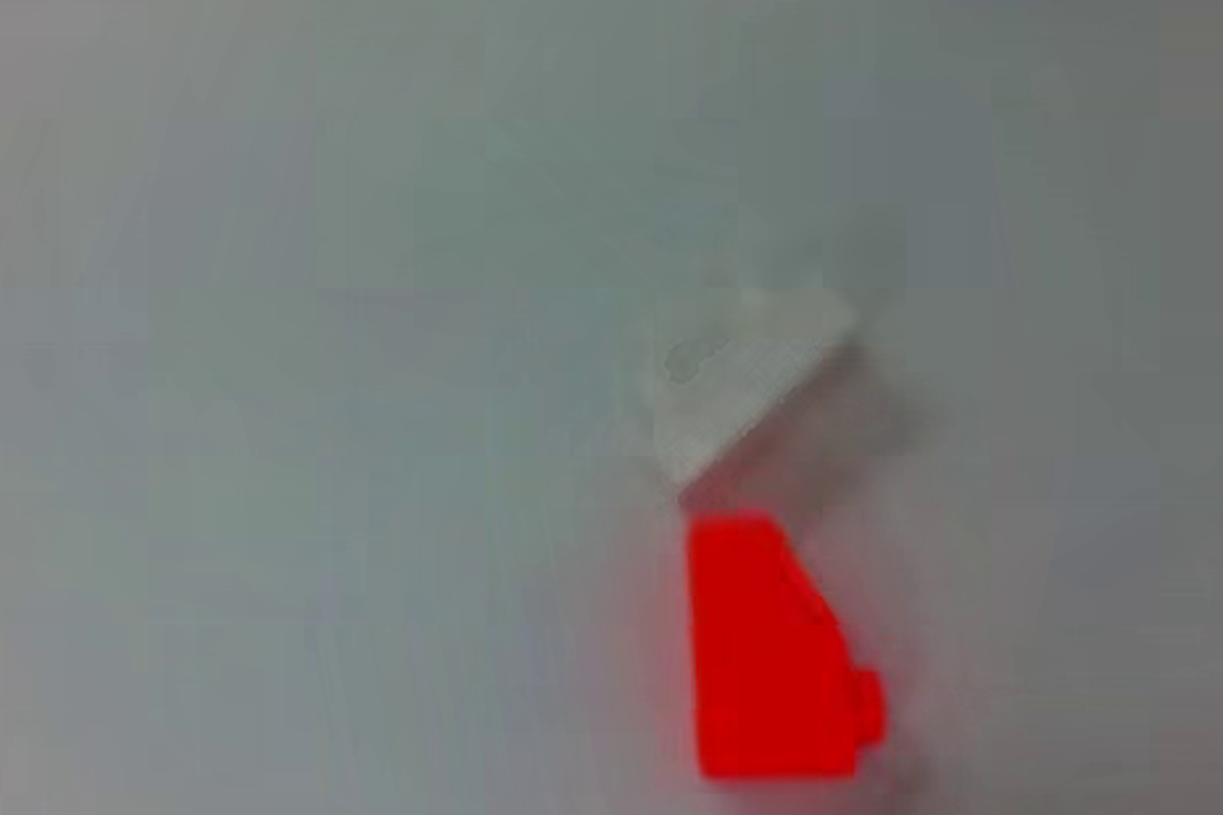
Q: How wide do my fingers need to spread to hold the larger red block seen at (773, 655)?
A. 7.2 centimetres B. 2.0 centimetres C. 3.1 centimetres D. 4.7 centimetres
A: B
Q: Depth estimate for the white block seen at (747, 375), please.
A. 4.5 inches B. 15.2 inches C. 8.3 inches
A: C
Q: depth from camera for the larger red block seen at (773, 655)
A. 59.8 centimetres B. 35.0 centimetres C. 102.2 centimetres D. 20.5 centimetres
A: D
